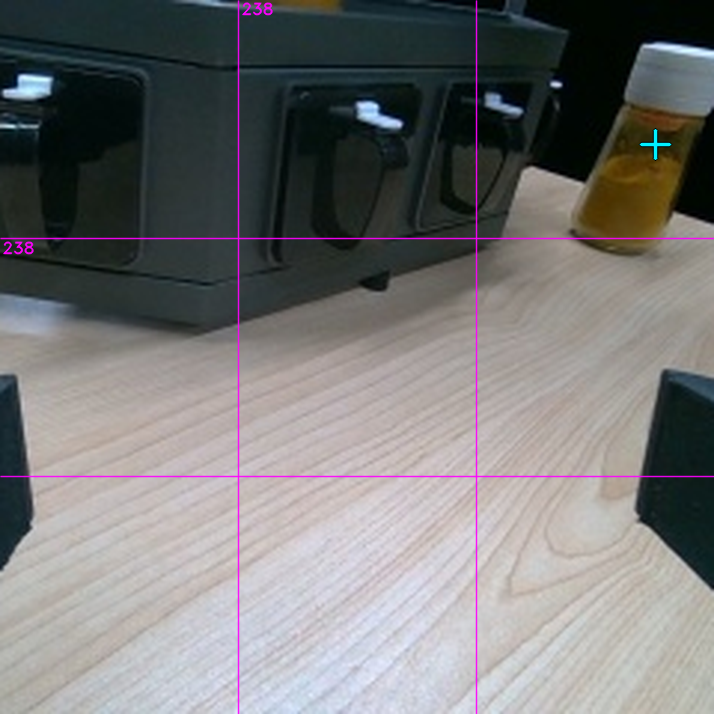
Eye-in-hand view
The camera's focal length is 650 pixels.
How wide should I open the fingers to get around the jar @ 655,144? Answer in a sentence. My estimate is 5.8 cm.
